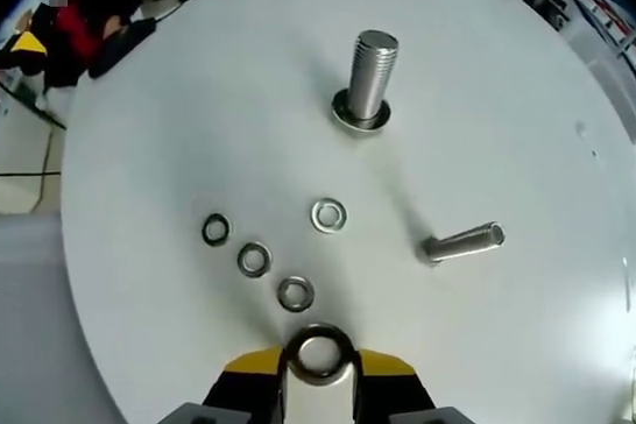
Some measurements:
Input: How wide is the washer at pixel [341, 216] where the fingers would close on it in cm? Just the number.
Output: 2.0
